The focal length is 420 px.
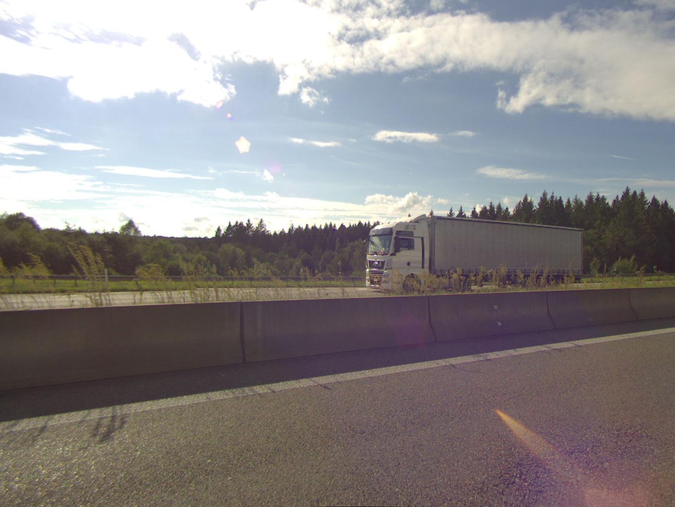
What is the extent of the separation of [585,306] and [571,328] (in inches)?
76.1

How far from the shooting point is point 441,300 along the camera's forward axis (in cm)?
790

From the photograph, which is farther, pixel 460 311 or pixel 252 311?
pixel 460 311

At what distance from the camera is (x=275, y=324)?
642 cm

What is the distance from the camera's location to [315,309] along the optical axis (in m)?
6.69

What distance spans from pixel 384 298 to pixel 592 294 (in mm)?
6417

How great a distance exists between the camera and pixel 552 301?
31.2ft

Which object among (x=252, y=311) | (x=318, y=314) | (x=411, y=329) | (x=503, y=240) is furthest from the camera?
(x=503, y=240)

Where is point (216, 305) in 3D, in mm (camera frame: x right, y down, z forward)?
(-1723, 714, 6053)

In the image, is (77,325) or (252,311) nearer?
(77,325)

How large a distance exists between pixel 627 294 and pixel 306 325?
9561mm

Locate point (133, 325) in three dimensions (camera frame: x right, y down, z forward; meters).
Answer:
(-2.63, 0.90, 5.54)

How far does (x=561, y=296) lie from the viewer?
9704 millimetres

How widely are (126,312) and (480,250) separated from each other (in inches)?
841

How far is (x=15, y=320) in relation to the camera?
502cm

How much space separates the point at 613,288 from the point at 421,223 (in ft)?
39.3

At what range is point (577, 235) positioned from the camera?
28244 mm

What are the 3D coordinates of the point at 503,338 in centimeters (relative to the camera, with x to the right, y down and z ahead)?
(308, 151, 749)

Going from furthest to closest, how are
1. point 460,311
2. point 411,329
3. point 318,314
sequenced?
point 460,311, point 411,329, point 318,314

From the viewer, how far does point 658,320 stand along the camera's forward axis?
10.00 metres

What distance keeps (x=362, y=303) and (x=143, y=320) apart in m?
3.34

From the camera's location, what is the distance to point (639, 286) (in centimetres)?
1138

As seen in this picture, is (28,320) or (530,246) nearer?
(28,320)
